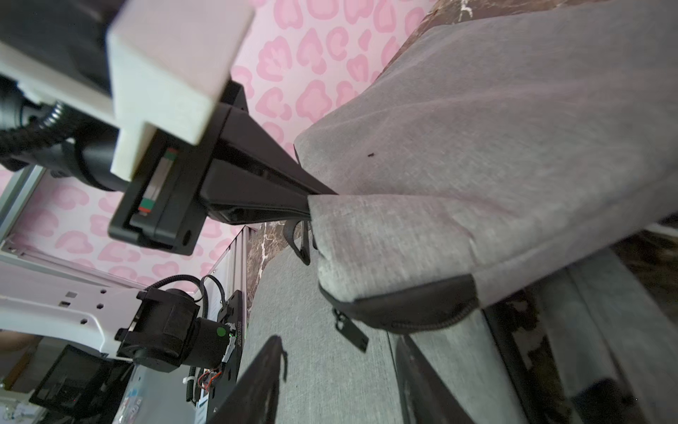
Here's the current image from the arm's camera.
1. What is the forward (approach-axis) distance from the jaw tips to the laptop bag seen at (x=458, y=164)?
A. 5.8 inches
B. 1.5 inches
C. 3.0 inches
C
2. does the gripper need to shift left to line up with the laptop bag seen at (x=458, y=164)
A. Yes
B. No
B
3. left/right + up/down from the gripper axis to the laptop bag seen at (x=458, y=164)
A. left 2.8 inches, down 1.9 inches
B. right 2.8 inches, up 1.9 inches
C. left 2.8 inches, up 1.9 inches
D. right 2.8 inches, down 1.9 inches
B
